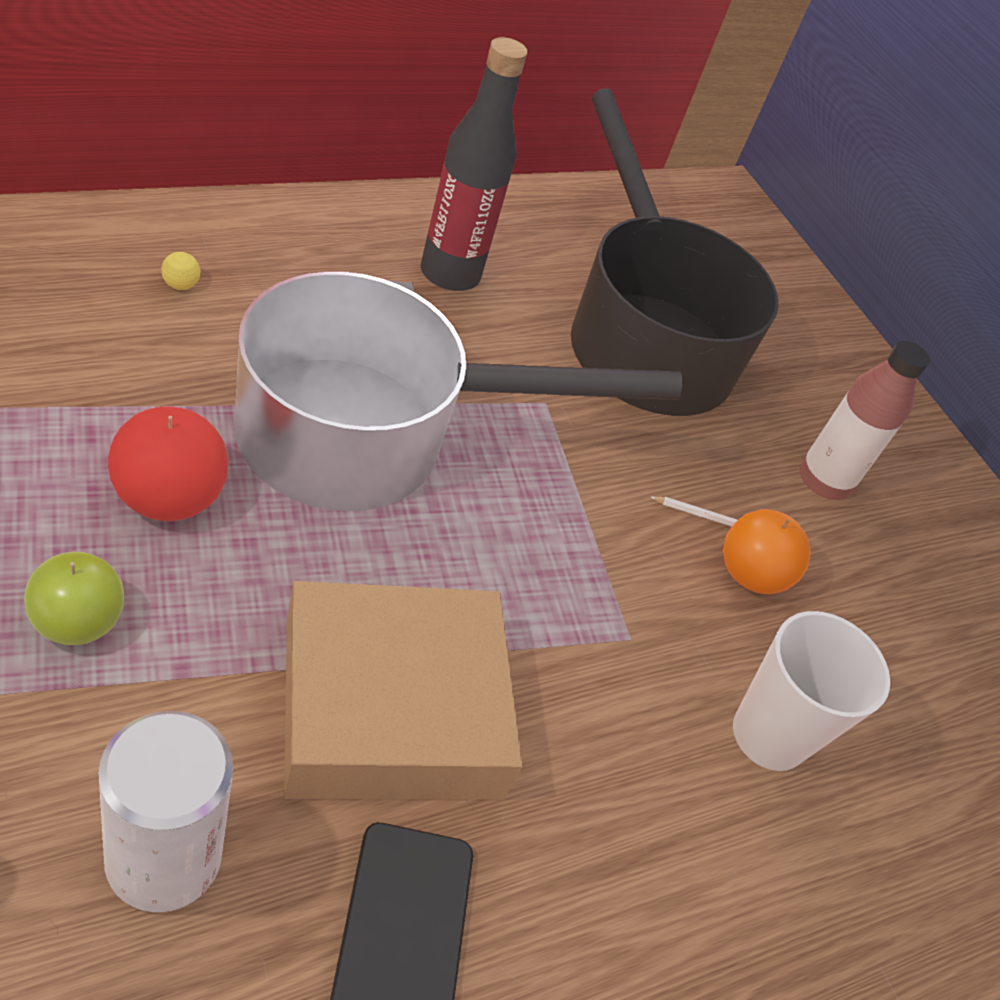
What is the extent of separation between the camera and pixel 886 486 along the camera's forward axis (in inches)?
40.63

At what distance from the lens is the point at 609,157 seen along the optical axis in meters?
1.464

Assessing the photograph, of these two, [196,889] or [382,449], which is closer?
[196,889]

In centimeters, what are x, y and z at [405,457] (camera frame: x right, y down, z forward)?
(-7.0, -3.2, 83.6)

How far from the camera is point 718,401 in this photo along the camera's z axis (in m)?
1.037

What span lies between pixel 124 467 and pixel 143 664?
0.443ft

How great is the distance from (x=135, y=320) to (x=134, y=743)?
1.540ft

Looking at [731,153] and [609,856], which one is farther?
[731,153]

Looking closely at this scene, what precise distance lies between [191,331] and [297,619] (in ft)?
1.090

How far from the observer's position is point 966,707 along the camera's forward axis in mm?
886

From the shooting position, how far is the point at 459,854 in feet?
2.299

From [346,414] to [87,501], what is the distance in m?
0.216

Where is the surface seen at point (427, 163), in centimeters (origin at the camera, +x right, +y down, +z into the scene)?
(-8.7, -40.6, 135.6)

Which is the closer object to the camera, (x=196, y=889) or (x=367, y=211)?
(x=196, y=889)

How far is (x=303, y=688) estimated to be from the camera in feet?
2.302

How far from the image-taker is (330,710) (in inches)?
27.41

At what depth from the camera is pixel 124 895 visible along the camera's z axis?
2.071 feet
